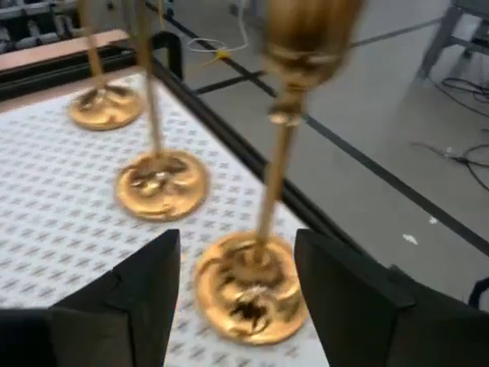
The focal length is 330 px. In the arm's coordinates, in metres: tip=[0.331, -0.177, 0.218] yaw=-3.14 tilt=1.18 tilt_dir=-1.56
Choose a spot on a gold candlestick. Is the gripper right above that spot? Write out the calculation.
Gold candlestick: pixel (249, 295)
Spot straight below the gripper: (226, 335)
Offset right in the image ≈ 0.012 m
Offset up in the image ≈ 0.017 m
Image right, in the arm's axes = (cos(yaw), sin(yaw)) = (cos(-3.14), sin(-3.14)) = (-1.000, -0.002)
Image up, in the arm's axes = (-sin(yaw), cos(yaw)) = (0.002, -1.000)
Move = offset right · image right + offset up · image up = 0.012 · (-1.000, -0.002) + 0.017 · (0.002, -1.000) = (-0.012, -0.017) m
Target = tip + move = (0.331, -0.177) + (-0.012, -0.017) = (0.319, -0.194) m
Length of the move = √((-0.012)² + (-0.017)²) = 0.021 m
Lined up (within 0.02 m)? 0.021 ≥ 0.02, so no
